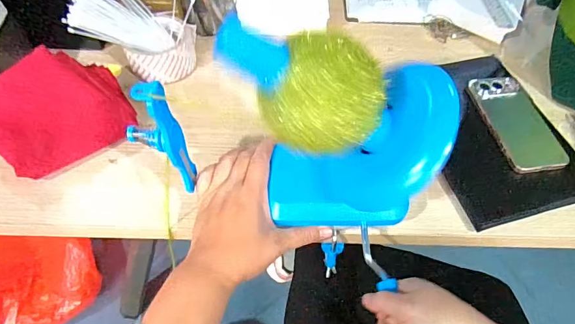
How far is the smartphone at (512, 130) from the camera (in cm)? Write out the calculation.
Edge pixels: (487, 78), (548, 170)
Actual size across the line of sight ≈ 14.6 cm
Size in pixels = √((548 - 487)² + (170 - 78)²) = 110 px
Focal length ≈ 390 px
Distance = focal length · actual size / size in pixels = 390 · 14.6 / 110 = 51.8 cm
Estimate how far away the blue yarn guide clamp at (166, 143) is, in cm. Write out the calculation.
Edge pixels: (138, 81), (188, 192)
Actual size across the line of sight ≈ 10.9 cm
Size in pixels = √((188 - 138)² + (192 - 81)²) = 122 px
Distance = focal length · actual size / size in pixels = 390 · 10.9 / 122 = 34.8 cm
